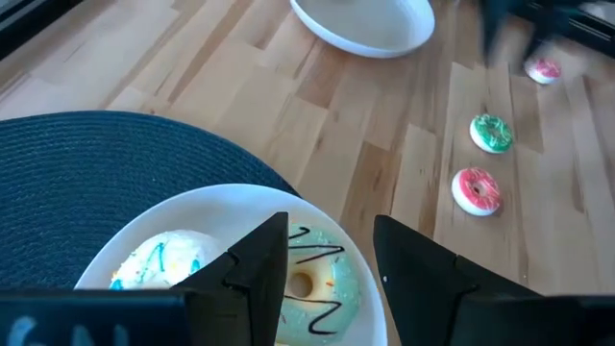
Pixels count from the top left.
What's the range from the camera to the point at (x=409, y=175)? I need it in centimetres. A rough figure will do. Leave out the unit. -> 31
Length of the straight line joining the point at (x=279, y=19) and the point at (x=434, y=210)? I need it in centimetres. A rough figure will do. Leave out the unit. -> 29
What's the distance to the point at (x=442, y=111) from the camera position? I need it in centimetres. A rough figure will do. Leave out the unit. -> 37
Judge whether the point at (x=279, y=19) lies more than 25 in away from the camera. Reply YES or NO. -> NO
